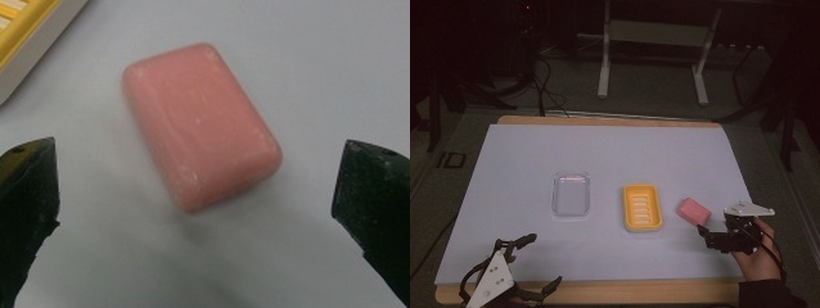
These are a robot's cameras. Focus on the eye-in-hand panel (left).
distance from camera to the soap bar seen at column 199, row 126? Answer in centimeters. Around 16.2cm.
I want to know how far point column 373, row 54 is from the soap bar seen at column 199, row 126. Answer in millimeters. Around 146mm.
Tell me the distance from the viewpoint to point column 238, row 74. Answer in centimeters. Around 21.8cm.
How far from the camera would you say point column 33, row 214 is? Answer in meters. Around 0.073m.
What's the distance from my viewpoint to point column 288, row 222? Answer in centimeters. Around 18.2cm.
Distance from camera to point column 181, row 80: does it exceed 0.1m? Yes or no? Yes.
